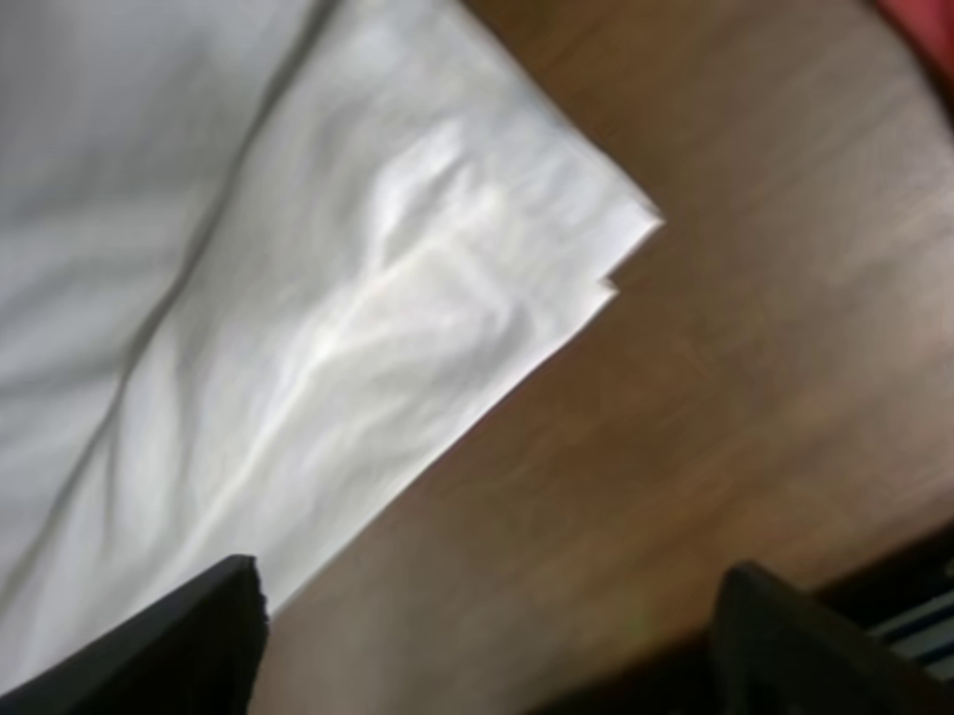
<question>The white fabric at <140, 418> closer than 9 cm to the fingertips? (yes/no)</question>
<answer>no</answer>
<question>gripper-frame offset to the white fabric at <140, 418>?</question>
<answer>left: 15.0 cm, down: 6.7 cm, forward: 16.5 cm</answer>
